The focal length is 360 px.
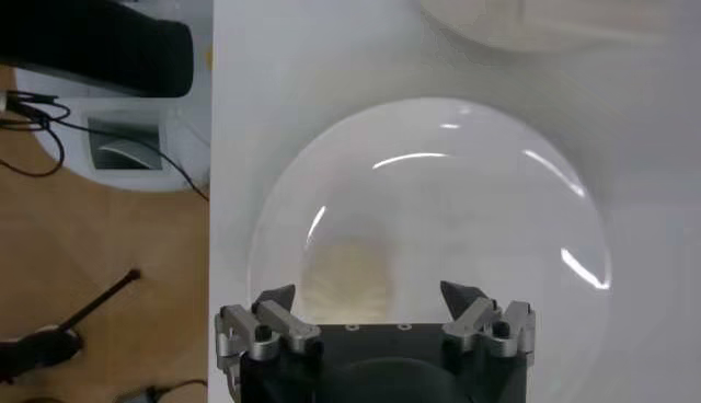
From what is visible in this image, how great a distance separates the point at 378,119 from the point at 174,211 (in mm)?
930

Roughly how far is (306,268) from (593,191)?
0.273 metres

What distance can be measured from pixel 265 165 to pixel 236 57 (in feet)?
0.335

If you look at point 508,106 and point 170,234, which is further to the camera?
point 170,234

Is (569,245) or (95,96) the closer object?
(569,245)

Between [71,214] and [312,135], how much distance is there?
3.584 ft

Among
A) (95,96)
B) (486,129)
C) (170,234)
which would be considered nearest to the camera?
(486,129)

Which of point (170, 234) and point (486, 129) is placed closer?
point (486, 129)

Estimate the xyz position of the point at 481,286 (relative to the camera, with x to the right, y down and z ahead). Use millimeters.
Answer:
(117, 72, 330)

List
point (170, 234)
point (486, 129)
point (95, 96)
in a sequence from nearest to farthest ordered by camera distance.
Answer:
point (486, 129) → point (95, 96) → point (170, 234)

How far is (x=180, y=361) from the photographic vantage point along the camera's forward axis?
109.0 cm

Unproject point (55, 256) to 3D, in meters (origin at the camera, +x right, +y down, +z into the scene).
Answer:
(-0.901, 0.147, 1.078)

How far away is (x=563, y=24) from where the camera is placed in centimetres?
31.8

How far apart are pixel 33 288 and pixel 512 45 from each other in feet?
4.625

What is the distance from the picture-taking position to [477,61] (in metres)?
0.325

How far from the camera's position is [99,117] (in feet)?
2.702

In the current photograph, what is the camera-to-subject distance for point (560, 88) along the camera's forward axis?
32.5cm

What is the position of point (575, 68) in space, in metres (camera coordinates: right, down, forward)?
(0.202, -0.127, 0.324)

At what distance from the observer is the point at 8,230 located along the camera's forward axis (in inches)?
42.22

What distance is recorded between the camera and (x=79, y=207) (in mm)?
1063

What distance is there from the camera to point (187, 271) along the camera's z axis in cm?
106.4

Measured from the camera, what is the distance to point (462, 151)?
0.316 m

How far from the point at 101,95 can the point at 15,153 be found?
498mm
